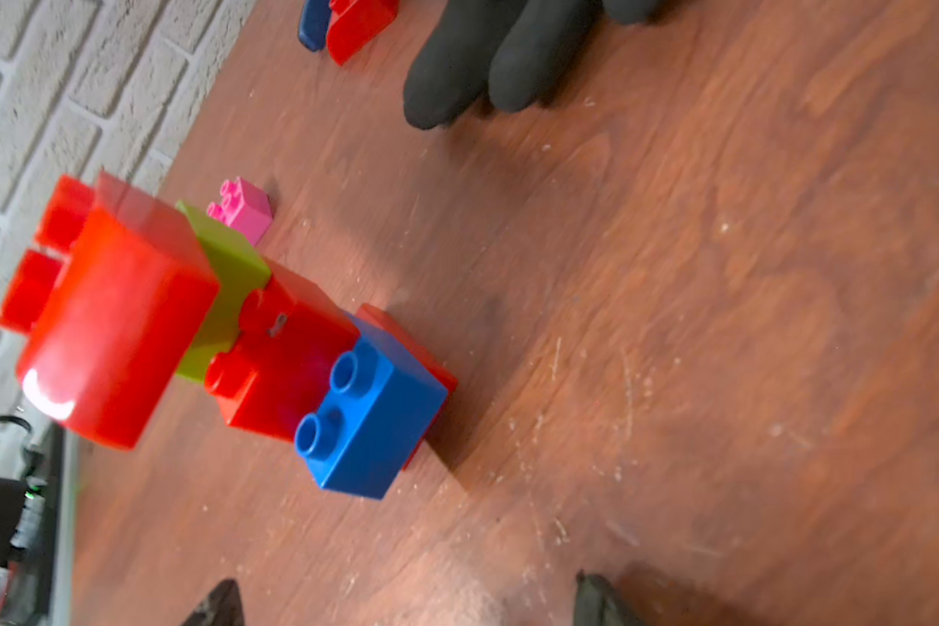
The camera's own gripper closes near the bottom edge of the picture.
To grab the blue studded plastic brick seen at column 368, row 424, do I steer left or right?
left

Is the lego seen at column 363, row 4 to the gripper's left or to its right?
left

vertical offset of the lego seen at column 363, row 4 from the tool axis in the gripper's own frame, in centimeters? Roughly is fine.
12 centimeters up

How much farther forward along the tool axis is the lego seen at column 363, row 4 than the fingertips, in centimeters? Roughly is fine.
23 centimeters

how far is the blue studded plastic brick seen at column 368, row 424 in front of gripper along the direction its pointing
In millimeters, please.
26 millimeters

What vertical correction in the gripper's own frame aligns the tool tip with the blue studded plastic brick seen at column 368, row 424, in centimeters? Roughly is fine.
2 centimeters up

